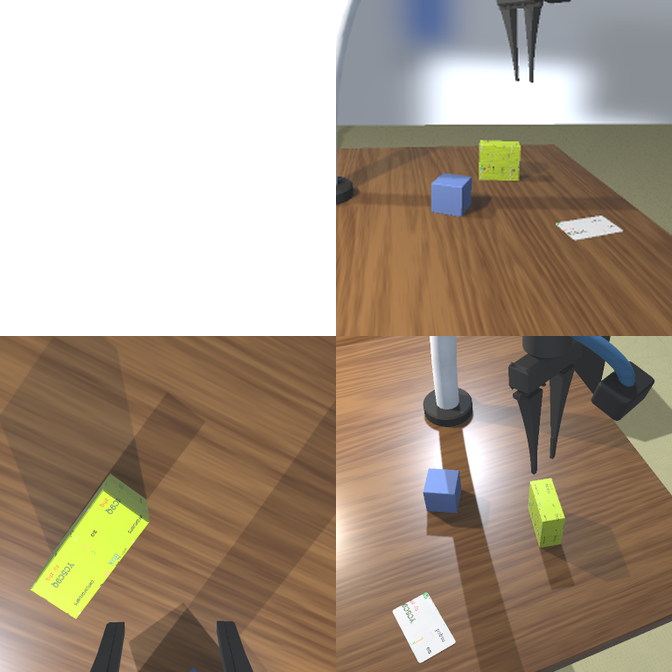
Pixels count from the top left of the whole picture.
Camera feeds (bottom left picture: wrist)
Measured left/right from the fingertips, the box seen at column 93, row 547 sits 4.5 centimetres left.
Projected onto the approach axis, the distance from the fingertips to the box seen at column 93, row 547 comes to 11.4 centimetres.
